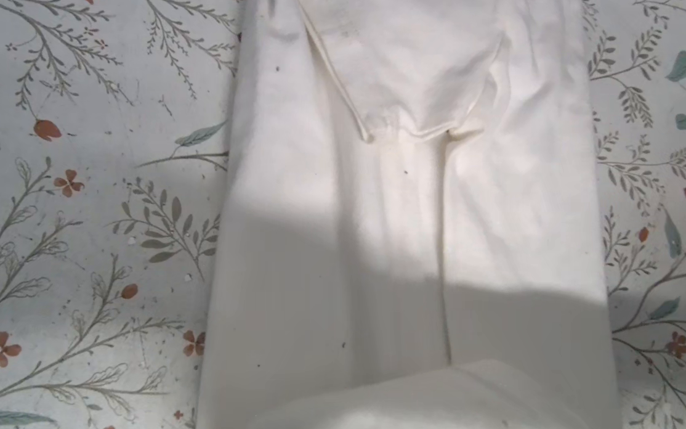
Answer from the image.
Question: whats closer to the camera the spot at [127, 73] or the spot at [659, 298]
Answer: the spot at [127, 73]

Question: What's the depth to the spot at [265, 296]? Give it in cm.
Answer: 20.3cm

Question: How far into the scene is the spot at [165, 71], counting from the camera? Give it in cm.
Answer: 21.3cm

